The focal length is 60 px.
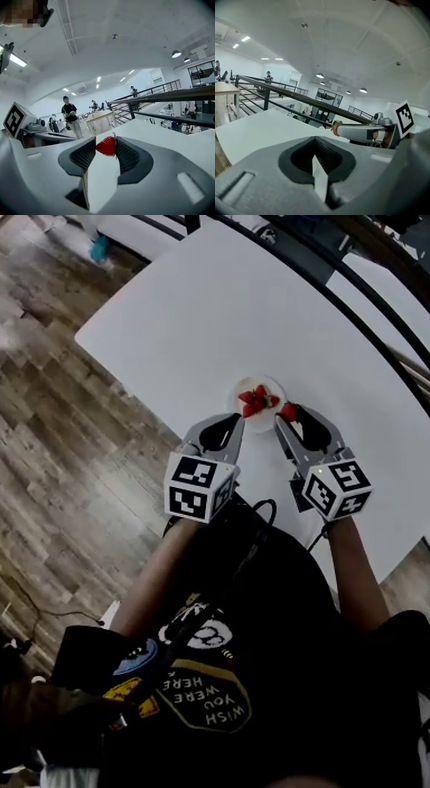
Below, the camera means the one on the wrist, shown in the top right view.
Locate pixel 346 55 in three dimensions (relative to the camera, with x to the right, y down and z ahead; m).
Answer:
(1.338, -2.745, 2.762)

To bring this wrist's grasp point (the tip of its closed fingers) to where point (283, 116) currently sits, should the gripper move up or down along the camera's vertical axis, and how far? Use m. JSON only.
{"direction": "down", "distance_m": 0.049}

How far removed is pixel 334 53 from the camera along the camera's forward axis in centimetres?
292.0

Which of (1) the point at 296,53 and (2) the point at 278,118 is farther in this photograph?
(1) the point at 296,53

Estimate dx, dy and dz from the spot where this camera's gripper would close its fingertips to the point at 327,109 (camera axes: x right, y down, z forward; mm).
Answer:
(65, -36, 601)

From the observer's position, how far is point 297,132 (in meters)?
0.475

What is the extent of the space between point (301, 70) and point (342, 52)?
315.1 cm

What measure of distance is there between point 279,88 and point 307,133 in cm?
66.3

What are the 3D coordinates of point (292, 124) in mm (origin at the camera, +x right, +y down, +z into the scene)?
(-277, 161, 538)

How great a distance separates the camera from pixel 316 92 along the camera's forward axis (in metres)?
8.568

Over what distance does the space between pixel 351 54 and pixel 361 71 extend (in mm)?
1397

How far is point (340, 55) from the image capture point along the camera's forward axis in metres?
2.903

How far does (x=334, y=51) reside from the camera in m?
2.727

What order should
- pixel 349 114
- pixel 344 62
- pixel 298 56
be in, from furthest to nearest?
pixel 344 62
pixel 298 56
pixel 349 114

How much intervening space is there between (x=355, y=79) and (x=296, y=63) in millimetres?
4426

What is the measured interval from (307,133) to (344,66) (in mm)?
4604

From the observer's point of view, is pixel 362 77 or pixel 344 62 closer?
pixel 344 62

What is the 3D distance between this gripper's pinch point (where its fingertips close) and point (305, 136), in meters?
0.419

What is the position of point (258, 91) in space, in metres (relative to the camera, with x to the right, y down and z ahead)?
(-2.880, -0.764, 1.986)

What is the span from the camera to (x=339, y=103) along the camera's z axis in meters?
8.845

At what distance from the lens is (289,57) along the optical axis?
2428mm

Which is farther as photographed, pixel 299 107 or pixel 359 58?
pixel 299 107

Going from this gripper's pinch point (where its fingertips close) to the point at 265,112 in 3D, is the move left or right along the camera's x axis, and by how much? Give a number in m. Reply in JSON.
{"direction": "left", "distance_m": 0.570}

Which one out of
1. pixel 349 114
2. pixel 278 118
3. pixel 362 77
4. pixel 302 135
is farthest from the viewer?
pixel 362 77

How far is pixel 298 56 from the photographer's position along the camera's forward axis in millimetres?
2960

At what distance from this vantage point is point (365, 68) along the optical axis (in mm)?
3045

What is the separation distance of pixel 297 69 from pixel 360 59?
384.9 cm
